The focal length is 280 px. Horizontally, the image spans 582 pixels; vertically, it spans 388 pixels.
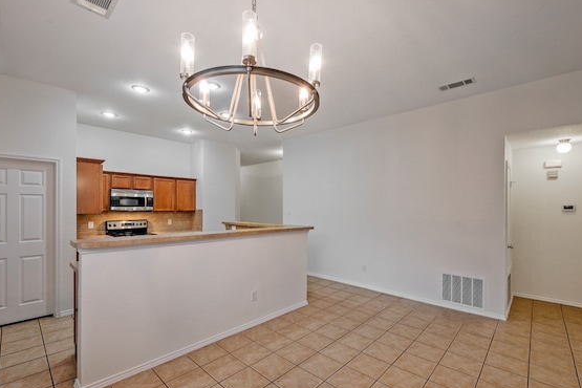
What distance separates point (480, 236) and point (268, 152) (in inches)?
211

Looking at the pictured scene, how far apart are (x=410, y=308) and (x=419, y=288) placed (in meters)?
0.46

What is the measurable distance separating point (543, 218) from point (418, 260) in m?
2.06

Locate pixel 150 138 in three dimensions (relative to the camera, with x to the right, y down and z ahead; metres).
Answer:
(-3.02, -1.17, 6.01)

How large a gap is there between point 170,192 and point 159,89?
282 cm

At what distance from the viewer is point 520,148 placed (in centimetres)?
439

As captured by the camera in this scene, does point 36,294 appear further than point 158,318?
Yes

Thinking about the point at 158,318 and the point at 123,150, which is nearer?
the point at 158,318

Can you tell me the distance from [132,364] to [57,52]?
3.07 metres

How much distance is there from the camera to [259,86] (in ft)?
11.6

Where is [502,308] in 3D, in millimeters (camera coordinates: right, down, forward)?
(2709, 1473, 3460)

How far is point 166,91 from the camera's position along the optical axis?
3.72m

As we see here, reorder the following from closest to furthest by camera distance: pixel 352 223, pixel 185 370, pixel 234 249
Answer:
pixel 185 370 < pixel 234 249 < pixel 352 223

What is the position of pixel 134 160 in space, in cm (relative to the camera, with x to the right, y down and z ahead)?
(-324, -67, 578)

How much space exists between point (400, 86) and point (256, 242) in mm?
2653

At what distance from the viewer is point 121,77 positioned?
3324 mm

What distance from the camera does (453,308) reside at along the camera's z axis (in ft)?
12.6

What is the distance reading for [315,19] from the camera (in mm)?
2284

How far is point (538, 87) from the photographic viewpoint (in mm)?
3310

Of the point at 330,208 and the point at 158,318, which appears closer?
the point at 158,318

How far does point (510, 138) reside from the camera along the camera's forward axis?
144 inches

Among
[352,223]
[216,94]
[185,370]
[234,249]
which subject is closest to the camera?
[185,370]

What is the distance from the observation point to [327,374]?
2.32m
